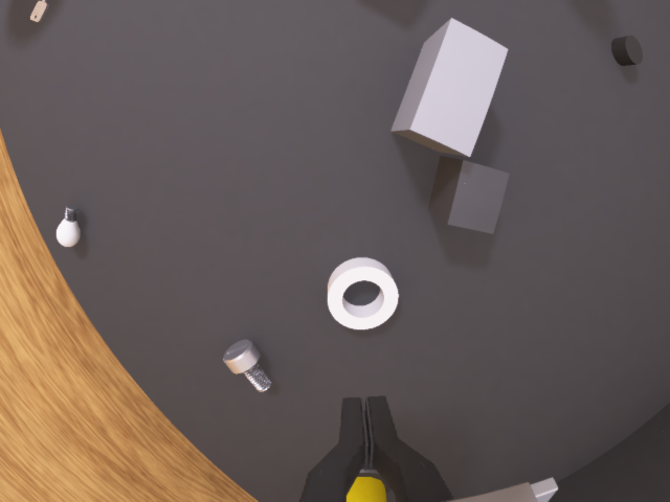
Question: Is the bulb at pixel [69, 228] more distant from the camera than 10 cm? Reply YES or NO.
Answer: YES

Question: The cap at pixel [627, 50]: less than 40 cm from camera? Reply YES or NO.
Answer: YES

Question: How far is the bolt at pixel [245, 362] from where the picture was taken? In centimetres, please. Leave out the unit.
Answer: 25.2

Question: What depth does the camera see the block at pixel [467, 194] at? In centimetres, please. Leave out the unit.
Answer: 19.4

Question: Camera-to-point at [400, 14] range? In centimetres, please. Leave out the unit.
Answer: 19.3

Question: What is the distance between the camera and the point at [523, 256]? In centimetres, please. Leave out the unit.
Answer: 25.8

Question: Depth reading at the point at [254, 241]? In centimetres, please. Leave out the unit.
Answer: 24.7

